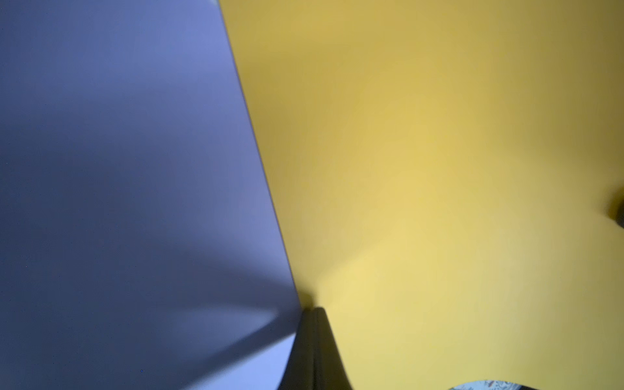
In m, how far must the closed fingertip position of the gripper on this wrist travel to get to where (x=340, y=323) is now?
0.014

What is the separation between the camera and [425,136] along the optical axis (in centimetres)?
9.3

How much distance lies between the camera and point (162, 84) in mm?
59

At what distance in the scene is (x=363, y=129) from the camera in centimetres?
8.3

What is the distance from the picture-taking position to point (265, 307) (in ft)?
0.279

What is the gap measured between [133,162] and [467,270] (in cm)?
15.5

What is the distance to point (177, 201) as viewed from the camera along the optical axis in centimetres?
6.7

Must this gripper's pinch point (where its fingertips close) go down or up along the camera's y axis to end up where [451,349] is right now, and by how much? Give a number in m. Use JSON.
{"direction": "down", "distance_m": 0.038}

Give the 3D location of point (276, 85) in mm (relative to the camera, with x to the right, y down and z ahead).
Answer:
(-11, -32, 70)

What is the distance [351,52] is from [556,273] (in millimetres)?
193

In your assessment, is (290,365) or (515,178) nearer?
(290,365)

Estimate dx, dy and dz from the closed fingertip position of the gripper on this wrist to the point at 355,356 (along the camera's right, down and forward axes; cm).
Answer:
(2.1, 2.3, 0.9)

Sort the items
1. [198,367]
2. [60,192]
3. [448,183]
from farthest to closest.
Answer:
[448,183], [198,367], [60,192]

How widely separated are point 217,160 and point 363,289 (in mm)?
79

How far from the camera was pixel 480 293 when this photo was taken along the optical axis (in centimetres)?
12.7

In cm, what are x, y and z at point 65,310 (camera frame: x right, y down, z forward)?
(-7.0, 3.1, 6.2)

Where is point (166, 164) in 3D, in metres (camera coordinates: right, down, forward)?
(-0.042, -0.008, 0.064)

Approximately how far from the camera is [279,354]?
92 millimetres

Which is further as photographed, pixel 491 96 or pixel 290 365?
pixel 491 96

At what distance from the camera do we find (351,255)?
0.093 metres

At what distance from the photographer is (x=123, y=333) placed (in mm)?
69

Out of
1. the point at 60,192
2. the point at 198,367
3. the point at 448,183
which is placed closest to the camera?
the point at 60,192

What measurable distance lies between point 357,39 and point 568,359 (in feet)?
0.832

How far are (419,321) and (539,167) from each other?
10.4cm

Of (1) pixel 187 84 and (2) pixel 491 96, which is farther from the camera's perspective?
(2) pixel 491 96

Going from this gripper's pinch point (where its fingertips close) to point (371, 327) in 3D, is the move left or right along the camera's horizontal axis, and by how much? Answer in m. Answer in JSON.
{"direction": "right", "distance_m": 0.029}

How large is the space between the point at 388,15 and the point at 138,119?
3.36 inches
